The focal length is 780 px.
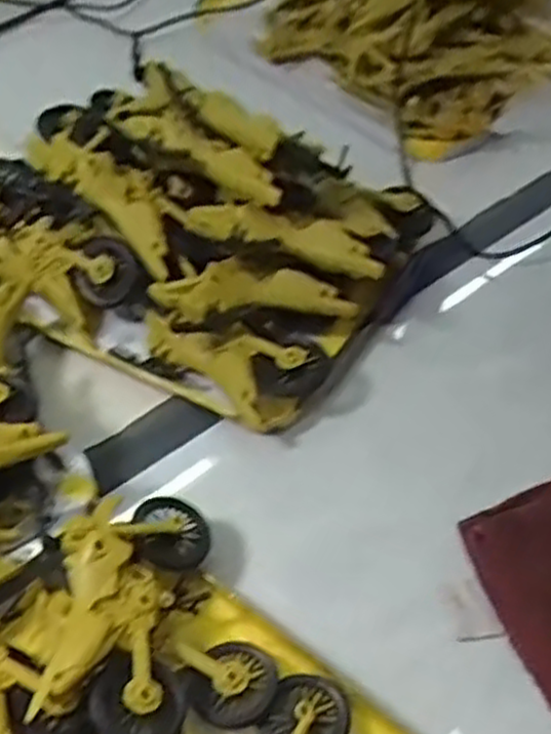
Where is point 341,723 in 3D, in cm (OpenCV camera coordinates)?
(2.7, 14.8, 30.3)

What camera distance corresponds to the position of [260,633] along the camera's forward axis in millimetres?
337

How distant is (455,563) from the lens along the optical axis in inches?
14.78

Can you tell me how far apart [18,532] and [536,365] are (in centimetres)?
30.8

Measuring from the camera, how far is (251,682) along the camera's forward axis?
31.2cm

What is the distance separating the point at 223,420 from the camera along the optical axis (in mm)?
422

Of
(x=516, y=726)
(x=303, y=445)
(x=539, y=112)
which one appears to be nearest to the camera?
(x=516, y=726)

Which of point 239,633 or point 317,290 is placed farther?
point 317,290

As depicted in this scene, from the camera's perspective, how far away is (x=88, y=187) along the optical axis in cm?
44.7

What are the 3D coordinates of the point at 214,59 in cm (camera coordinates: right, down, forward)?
(-4.9, -22.8, 66.5)

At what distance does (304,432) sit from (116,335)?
128mm

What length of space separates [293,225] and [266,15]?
0.947ft

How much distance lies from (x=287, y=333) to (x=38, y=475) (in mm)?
164

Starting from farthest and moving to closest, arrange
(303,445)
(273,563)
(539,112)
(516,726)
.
(539,112), (303,445), (273,563), (516,726)

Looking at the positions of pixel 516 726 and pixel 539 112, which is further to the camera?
pixel 539 112

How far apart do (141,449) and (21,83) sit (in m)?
0.364

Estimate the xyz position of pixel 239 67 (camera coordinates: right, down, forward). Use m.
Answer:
(-0.029, -0.216, 0.647)

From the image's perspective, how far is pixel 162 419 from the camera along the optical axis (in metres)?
0.431

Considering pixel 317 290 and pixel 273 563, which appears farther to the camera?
pixel 317 290

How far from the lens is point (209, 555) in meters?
0.362

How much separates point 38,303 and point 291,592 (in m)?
0.234

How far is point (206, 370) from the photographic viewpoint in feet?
1.401

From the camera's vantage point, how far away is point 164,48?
2.193 ft
